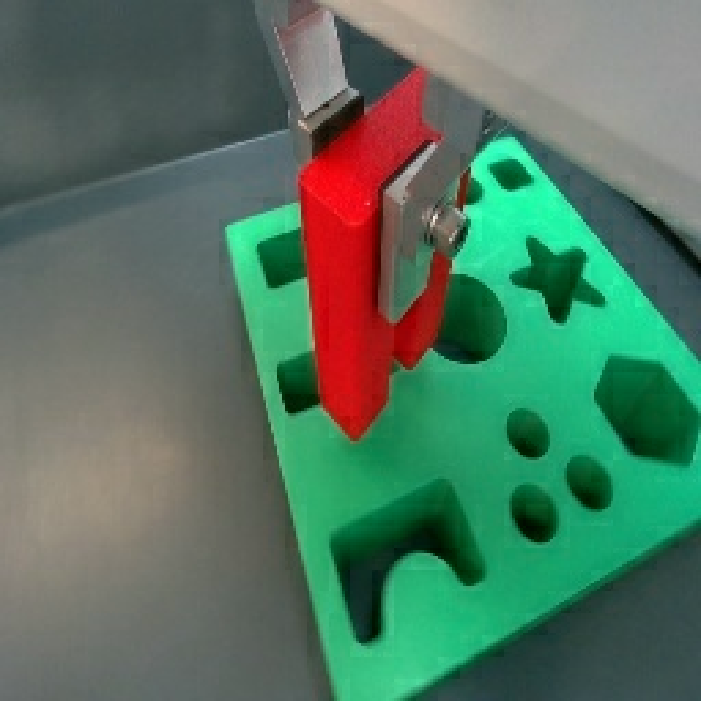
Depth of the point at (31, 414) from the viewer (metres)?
I'd estimate 0.273 metres.
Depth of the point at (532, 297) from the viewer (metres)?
I'd estimate 0.254 metres.
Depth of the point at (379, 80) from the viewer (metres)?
I'd estimate 0.431 metres.
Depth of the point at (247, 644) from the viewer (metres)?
I'd estimate 0.213 metres.
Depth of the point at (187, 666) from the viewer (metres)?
I'd estimate 0.208 metres.
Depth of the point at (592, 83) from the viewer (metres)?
I'd estimate 0.062 metres.
